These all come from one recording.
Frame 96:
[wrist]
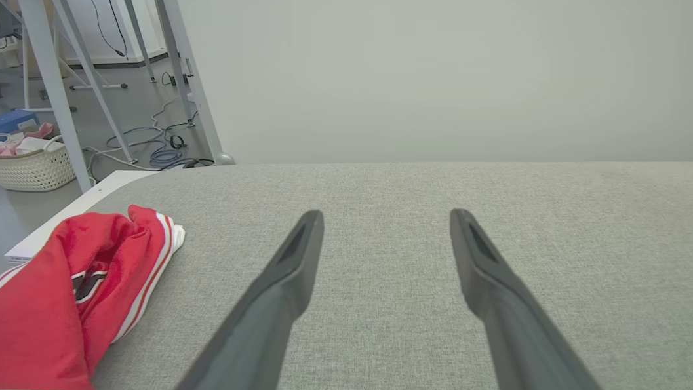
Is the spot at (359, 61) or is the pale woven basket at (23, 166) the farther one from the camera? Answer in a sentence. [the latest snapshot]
That's the pale woven basket at (23, 166).
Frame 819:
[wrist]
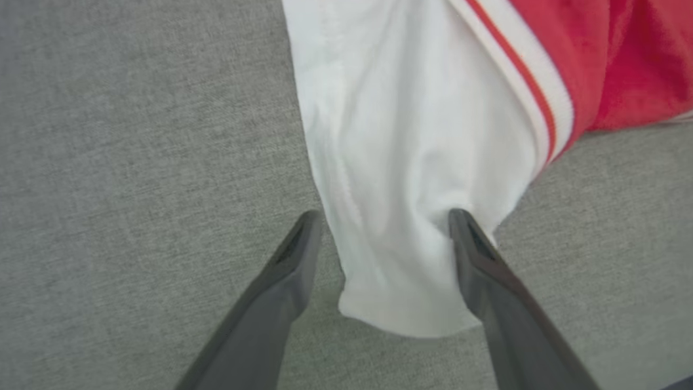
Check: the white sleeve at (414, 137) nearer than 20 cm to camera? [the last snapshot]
Yes.
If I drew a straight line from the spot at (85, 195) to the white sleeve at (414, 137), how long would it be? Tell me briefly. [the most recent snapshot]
Roughly 12.3 cm.
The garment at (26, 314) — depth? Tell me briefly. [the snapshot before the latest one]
Maybe 19.5 cm.
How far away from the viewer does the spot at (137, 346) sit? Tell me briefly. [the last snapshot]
About 12.7 cm from the camera.
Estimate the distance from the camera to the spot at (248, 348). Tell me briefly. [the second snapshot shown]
About 6.4 cm from the camera.
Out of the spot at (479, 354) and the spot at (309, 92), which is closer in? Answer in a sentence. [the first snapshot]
That would be the spot at (479, 354).
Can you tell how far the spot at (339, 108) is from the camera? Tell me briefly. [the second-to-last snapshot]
Depth: 66.0 cm.
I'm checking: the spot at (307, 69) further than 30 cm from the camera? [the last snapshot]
No.
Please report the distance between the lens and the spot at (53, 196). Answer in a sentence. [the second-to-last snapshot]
The depth is 112.2 cm.
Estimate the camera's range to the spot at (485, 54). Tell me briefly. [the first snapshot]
55.4 cm or so.
